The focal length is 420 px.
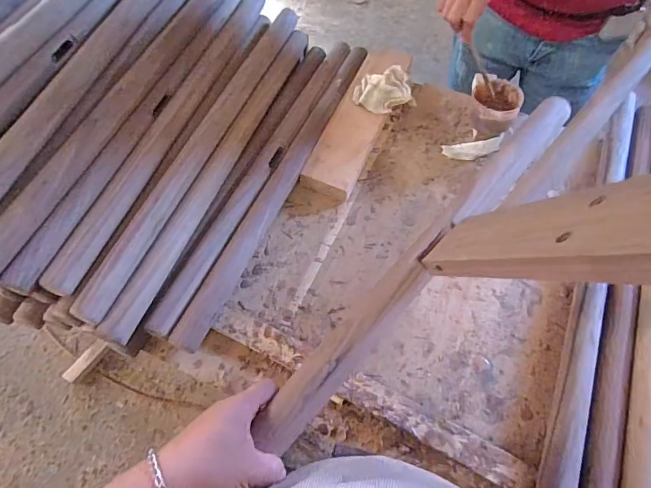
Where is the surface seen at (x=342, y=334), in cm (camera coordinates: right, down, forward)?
(1.6, 8.8, 40.9)

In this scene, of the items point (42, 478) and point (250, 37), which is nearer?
point (250, 37)

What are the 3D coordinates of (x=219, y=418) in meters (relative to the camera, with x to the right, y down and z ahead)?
(-0.090, 0.147, 0.354)

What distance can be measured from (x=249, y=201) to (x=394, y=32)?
5.763 feet

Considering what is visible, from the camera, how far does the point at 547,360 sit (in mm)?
615

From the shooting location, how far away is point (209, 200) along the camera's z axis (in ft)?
2.163

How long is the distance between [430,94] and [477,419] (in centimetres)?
61.1

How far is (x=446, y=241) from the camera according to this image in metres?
0.428

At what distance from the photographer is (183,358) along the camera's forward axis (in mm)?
586

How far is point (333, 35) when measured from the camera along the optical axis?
2.072 meters

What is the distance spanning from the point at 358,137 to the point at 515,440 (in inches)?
20.84

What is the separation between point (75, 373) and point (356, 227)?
1.038 metres

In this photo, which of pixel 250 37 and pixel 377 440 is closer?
pixel 377 440

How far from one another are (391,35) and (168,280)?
6.195ft

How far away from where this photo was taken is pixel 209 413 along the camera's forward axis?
14.23 inches

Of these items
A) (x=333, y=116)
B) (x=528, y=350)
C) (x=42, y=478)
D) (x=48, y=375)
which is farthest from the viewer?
(x=48, y=375)

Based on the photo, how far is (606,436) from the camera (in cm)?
51.9

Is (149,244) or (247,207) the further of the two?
(247,207)

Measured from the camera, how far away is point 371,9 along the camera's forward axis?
220.6 centimetres

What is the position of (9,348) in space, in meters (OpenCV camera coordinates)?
(-0.985, 0.328, 1.298)

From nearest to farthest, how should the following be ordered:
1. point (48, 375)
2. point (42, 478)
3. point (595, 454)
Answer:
point (595, 454) < point (42, 478) < point (48, 375)

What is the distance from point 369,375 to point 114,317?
0.345 m

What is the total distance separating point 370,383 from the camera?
569mm
